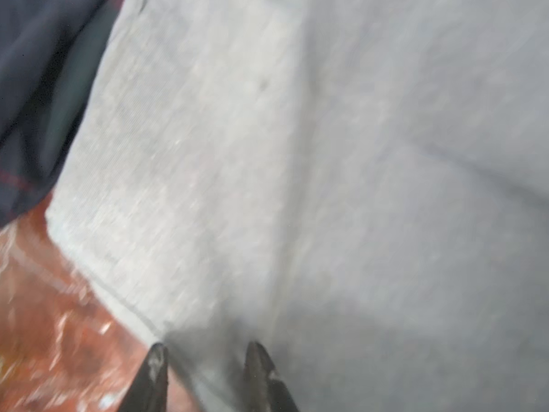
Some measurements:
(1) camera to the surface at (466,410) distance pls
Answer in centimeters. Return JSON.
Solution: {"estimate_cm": 9.4}
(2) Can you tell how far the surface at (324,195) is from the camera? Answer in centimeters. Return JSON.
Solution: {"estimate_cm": 9.9}
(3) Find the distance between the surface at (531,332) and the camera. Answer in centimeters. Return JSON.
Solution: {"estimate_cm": 9.3}
